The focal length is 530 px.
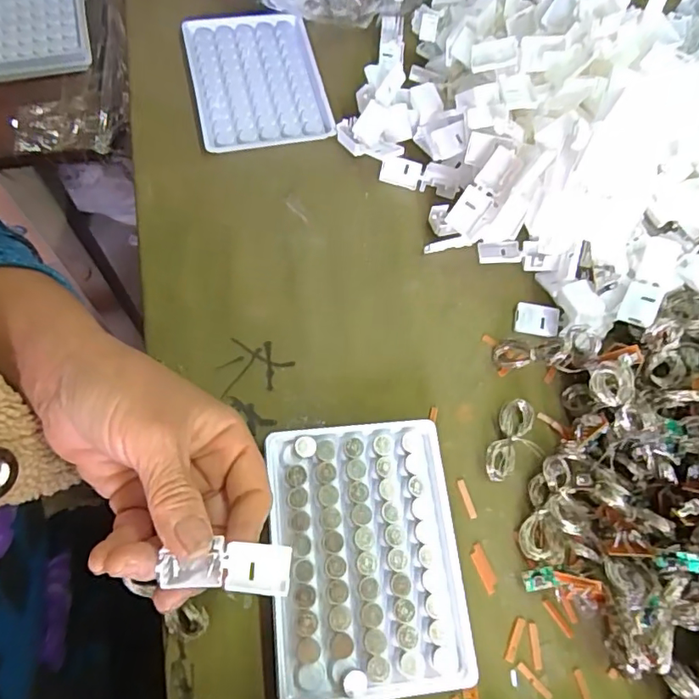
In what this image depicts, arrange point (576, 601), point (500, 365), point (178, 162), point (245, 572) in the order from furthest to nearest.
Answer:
point (178, 162)
point (500, 365)
point (576, 601)
point (245, 572)

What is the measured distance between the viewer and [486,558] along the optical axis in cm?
29.2

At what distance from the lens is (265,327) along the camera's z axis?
329 mm

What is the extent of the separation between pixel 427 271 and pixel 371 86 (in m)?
0.134

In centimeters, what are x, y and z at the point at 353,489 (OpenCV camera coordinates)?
(0.2, 7.3, 28.0)

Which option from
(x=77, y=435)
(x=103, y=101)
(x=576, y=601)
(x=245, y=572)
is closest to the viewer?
(x=245, y=572)

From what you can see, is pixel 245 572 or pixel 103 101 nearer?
pixel 245 572

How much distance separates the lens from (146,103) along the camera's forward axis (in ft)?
1.266

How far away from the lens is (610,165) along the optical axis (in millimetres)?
300

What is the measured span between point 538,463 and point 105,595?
0.301m

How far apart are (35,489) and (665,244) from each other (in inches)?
14.83

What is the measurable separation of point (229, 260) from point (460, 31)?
21.5 centimetres

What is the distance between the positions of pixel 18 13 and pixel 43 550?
0.429m

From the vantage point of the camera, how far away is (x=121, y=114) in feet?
1.412

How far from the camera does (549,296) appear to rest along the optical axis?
347 mm

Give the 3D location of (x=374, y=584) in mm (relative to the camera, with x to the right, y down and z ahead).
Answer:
(12, 116, 264)

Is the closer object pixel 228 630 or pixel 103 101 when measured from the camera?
pixel 228 630

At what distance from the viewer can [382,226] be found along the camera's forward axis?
0.361m

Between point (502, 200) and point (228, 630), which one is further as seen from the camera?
point (502, 200)

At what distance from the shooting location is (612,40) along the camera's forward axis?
32.2cm

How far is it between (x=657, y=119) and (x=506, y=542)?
0.268 meters

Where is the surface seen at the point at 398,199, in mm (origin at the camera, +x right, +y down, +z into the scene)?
(34, -104, 370)

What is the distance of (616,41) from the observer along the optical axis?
0.320 meters
